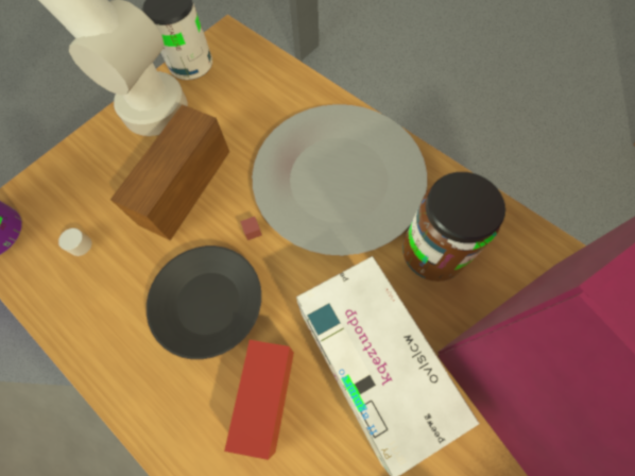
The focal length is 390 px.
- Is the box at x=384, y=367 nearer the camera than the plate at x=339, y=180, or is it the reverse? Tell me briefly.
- Going with the box.
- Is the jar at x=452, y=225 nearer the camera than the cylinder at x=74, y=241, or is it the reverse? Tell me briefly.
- Going with the jar.
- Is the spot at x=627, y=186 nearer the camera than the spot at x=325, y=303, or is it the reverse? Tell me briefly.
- Going with the spot at x=325, y=303.
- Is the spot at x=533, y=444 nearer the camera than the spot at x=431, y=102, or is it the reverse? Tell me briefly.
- Going with the spot at x=533, y=444.
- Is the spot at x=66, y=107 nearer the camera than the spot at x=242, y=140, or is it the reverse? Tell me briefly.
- Going with the spot at x=242, y=140.
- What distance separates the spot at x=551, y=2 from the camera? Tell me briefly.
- Maybe 76 inches.
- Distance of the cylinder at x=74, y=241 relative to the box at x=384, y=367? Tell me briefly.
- Roughly 17 inches in a straight line.
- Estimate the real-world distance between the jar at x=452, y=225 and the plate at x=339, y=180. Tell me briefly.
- approx 9 inches
